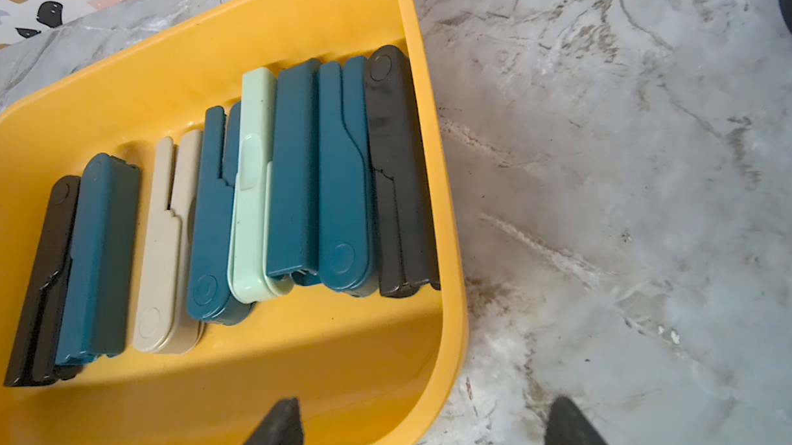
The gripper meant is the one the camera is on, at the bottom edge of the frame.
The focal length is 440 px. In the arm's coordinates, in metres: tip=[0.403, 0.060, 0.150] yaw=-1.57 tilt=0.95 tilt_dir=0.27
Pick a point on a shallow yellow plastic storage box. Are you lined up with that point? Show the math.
Shallow yellow plastic storage box: pixel (116, 440)
Spot straight below the gripper: (523, 410)
Gap right in the image ~ -0.255 m
Gap up in the image ~ -0.021 m
Image right, in the arm's axes = (cos(yaw), sin(yaw)) = (cos(-1.57), sin(-1.57)) = (0.001, -1.000)
Image up, in the arm's axes = (-sin(yaw), cos(yaw)) = (1.000, 0.001)
Move = gap right * image right + gap up * image up = -0.255 * (0.001, -1.000) + (-0.021) * (1.000, 0.001) = (-0.021, 0.255) m
Goal = tip + move = (0.403, 0.060) + (-0.021, 0.255) = (0.382, 0.315) m
Length of the move = sqrt((-0.021)**2 + 0.255**2) = 0.256 m
Lined up (within 0.02 m)? 0.256 >= 0.02, so no
